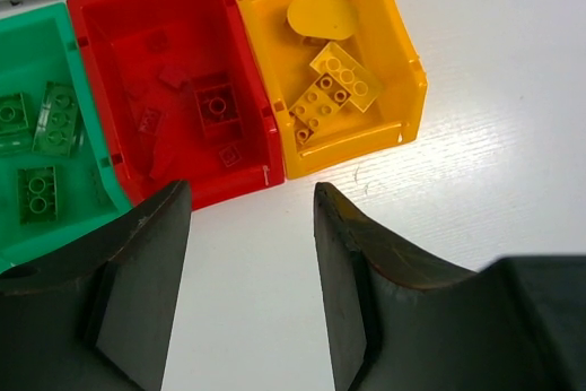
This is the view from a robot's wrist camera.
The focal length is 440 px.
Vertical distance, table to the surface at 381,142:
3.5 centimeters
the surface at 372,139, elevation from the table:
4.0 centimeters
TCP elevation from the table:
24.9 centimeters
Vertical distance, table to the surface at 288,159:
5.6 centimeters
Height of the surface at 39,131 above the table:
1.7 centimeters
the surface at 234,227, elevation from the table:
0.0 centimeters
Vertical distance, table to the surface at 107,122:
8.4 centimeters
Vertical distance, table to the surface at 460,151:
0.0 centimeters
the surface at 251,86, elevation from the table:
8.0 centimeters
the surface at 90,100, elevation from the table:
8.1 centimeters
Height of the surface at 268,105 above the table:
7.9 centimeters
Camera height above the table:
39.9 centimeters
